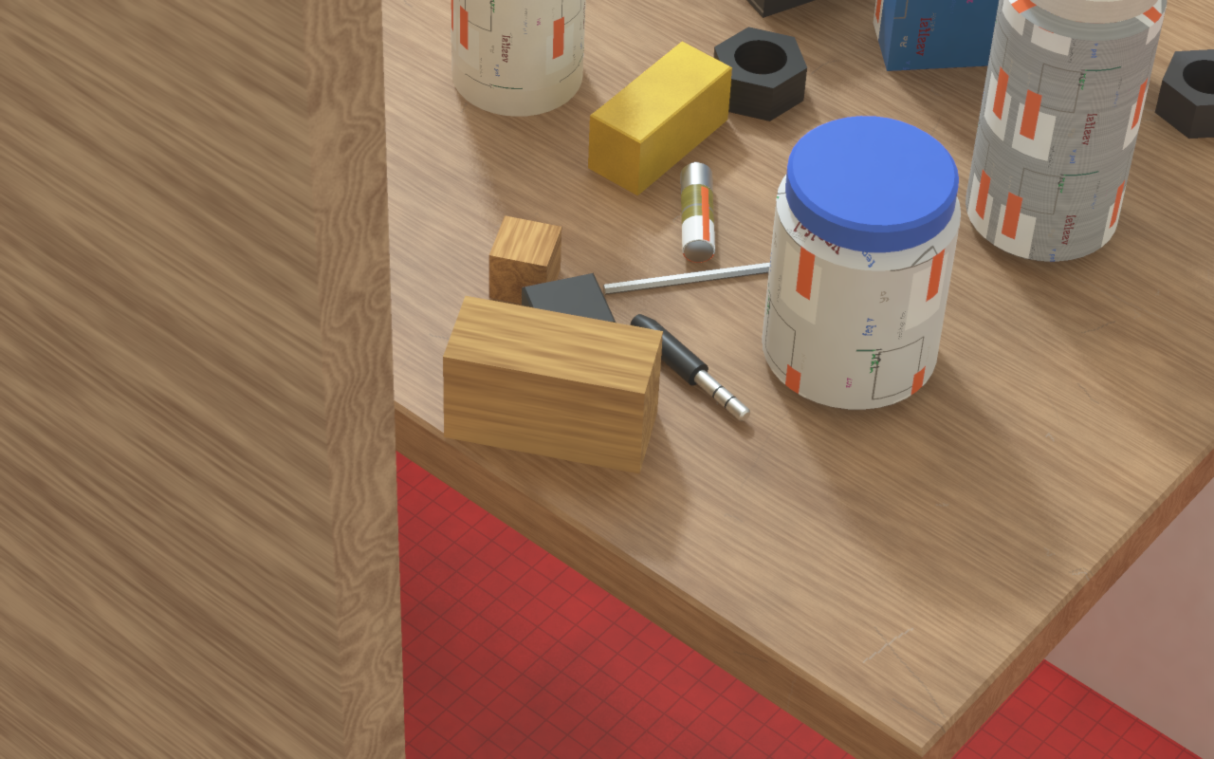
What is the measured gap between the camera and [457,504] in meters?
2.314

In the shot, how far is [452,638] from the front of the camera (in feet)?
7.278

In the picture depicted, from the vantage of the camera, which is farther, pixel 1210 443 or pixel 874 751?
pixel 1210 443

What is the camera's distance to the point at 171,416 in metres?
0.616

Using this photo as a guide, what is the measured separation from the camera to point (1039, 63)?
45.95 inches

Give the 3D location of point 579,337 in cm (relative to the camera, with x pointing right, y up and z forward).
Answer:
(-1.1, 1.7, 114.1)

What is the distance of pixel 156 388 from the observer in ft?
2.011

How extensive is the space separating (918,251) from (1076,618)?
0.161 meters

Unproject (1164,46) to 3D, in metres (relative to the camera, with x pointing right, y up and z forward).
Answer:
(0.266, 0.159, 1.354)

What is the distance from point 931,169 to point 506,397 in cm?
19.2

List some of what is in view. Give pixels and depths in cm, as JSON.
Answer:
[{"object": "jar", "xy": [861, 262], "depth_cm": 111.8}, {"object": "block", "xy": [551, 383], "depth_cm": 112.9}]

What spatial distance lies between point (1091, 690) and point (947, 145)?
0.993m

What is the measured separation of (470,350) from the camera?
44.65 inches

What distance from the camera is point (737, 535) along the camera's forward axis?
44.66 inches

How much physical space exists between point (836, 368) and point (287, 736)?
1.728ft

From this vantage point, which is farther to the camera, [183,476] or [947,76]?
[947,76]

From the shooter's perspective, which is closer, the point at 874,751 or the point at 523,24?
the point at 874,751

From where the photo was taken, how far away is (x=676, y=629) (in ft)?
3.705
